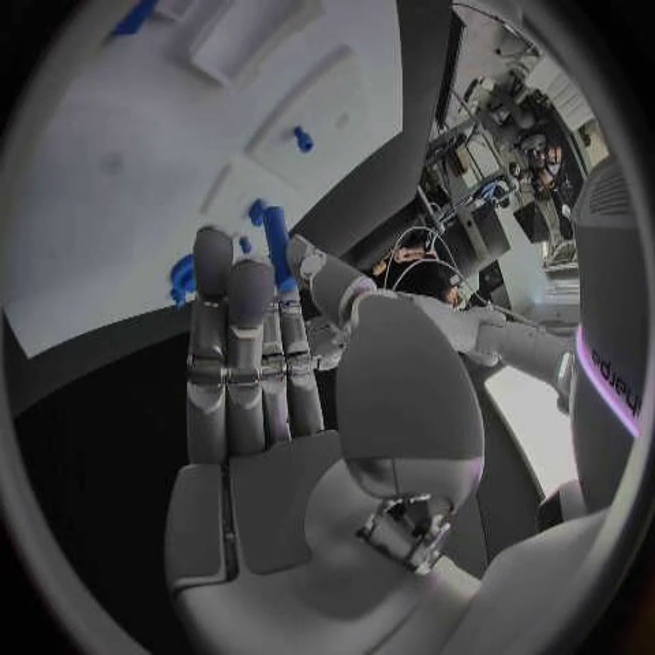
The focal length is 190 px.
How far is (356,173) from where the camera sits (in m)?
0.259

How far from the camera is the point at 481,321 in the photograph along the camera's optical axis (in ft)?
1.086

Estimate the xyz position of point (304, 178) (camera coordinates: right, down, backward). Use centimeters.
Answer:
(-2.2, -15.1, -20.4)

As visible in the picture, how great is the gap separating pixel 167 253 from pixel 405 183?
0.514 m

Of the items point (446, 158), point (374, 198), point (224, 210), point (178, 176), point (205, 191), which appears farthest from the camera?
point (446, 158)

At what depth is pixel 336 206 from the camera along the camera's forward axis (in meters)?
0.332

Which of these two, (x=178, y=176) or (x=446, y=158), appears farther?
(x=446, y=158)

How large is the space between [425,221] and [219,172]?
156.3cm

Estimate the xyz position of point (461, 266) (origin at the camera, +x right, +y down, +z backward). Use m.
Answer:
(0.976, -0.335, -1.035)

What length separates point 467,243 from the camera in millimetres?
963

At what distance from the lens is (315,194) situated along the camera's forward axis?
253 mm

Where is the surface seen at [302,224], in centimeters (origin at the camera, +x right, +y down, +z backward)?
(-3.7, -15.5, -32.4)

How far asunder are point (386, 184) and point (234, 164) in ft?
1.128

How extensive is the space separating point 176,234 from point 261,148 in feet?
0.363

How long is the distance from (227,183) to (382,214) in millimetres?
525

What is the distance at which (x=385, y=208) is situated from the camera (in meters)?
0.490

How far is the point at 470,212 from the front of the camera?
0.915 metres

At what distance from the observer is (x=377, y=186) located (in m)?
0.336

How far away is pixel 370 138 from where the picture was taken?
0.621 feet

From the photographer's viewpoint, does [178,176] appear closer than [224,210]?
Yes

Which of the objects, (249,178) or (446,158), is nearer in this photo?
(249,178)

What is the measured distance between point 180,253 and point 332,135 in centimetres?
20.2

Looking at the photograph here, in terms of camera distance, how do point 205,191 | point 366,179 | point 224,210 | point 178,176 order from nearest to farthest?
point 178,176 → point 205,191 → point 224,210 → point 366,179
